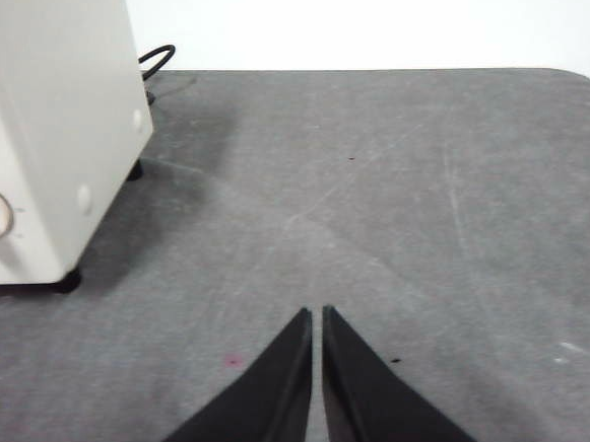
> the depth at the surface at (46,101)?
It's about 0.242 m away.
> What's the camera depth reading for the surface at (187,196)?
Somewhere near 0.390 m.
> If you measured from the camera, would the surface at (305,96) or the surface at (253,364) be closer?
It looks like the surface at (253,364) is nearer.
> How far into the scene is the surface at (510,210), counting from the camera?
Roughly 0.366 m from the viewpoint.
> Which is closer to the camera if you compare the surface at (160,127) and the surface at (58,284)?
Should be the surface at (58,284).
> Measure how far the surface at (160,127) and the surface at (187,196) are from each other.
They're about 0.154 m apart.
